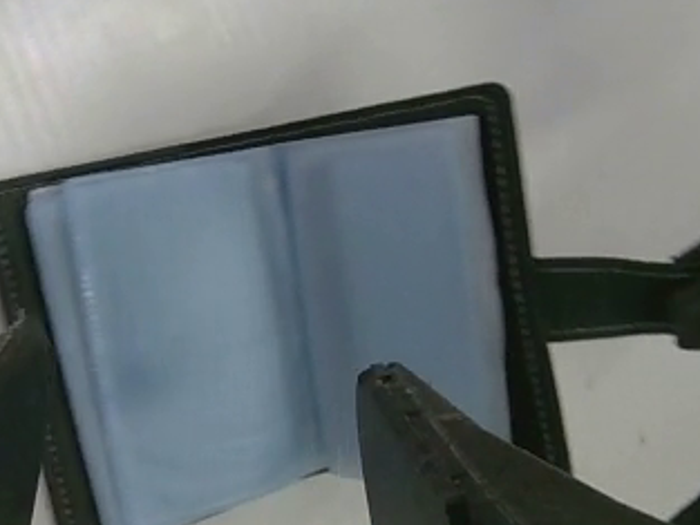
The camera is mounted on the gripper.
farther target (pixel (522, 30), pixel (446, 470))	pixel (522, 30)
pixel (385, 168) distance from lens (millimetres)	219
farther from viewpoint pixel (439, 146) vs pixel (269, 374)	pixel (269, 374)
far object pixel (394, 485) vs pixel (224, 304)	pixel (224, 304)
